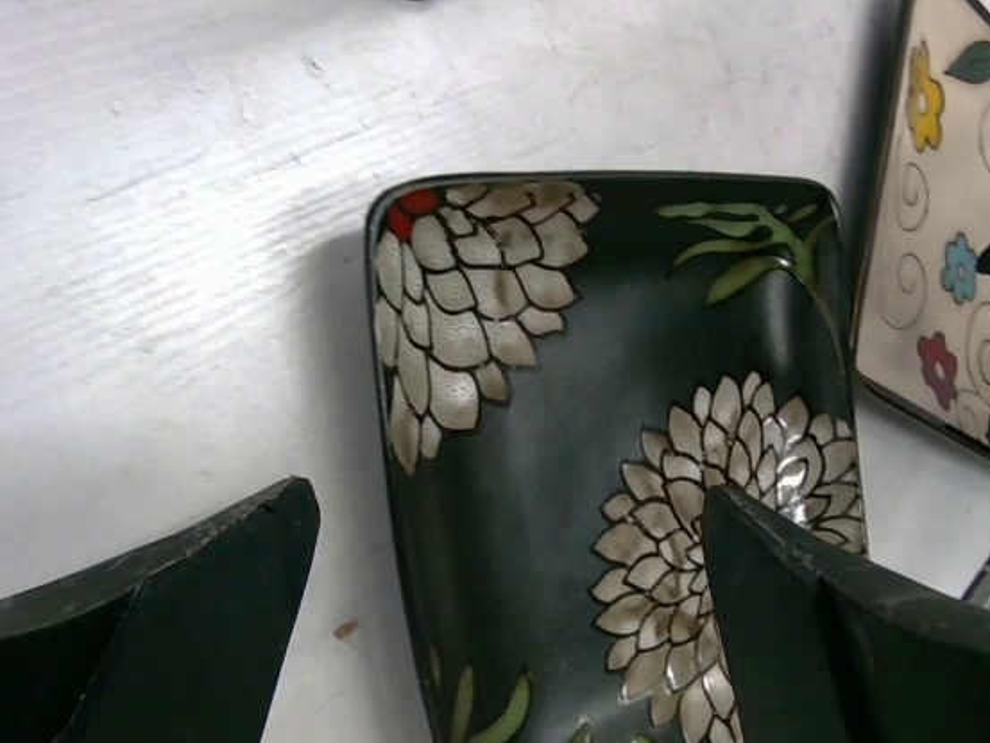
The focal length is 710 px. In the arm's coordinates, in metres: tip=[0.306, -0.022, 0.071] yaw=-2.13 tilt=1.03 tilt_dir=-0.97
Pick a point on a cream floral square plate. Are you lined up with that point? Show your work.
Cream floral square plate: pixel (967, 350)
Going straight down, the gripper lands at: (423, 486)
Error right in the picture: about 0.305 m
Error up in the picture: about 0.057 m
Picture right, in the arm's axes = (cos(yaw), sin(yaw)) = (cos(-2.13), sin(-2.13)) = (-0.531, -0.848)
Picture up, in the arm's axes = (-sin(yaw), cos(yaw)) = (0.848, -0.531)
Move = error right * picture right + error up * picture up = 0.305 * (-0.531, -0.848) + 0.057 * (0.848, -0.531) = (-0.114, -0.289) m
Goal = tip + move = (0.306, -0.022) + (-0.114, -0.289) = (0.192, -0.311) m
Distance to move = sqrt((-0.114)^2 + (-0.289)^2) = 0.311 m
Lined up (within 0.02 m)? 0.311 >= 0.02, so no
